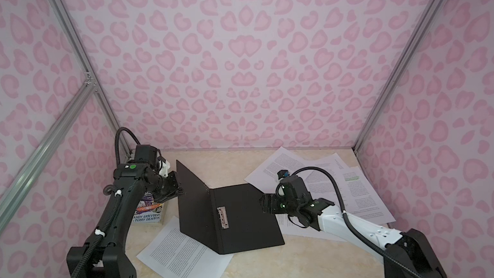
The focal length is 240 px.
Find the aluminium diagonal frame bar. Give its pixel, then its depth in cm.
(9, 192), 59.5 cm
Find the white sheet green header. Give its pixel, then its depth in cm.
(366, 202), 103.0 cm
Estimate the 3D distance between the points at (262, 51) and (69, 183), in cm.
85.8
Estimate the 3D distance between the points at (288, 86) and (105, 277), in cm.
92.3
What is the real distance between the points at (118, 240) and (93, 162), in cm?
67.1
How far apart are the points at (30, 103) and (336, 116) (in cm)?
115.9
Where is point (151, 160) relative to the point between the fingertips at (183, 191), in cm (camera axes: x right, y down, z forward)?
-6.0, -10.3, -15.4
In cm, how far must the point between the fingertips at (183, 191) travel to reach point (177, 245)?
22.7
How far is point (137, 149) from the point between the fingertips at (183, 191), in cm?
23.7
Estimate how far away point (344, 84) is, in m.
1.001
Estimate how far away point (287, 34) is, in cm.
86.4
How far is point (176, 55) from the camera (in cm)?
91.2
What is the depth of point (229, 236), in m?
0.923
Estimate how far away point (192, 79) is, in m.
0.983
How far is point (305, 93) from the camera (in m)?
1.030
